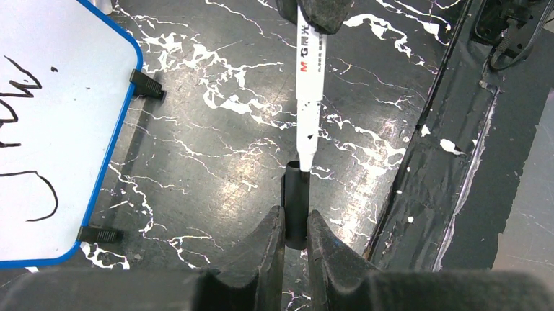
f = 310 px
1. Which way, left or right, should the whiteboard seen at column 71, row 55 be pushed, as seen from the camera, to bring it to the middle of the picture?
right
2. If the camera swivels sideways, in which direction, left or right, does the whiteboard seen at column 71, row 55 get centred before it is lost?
left
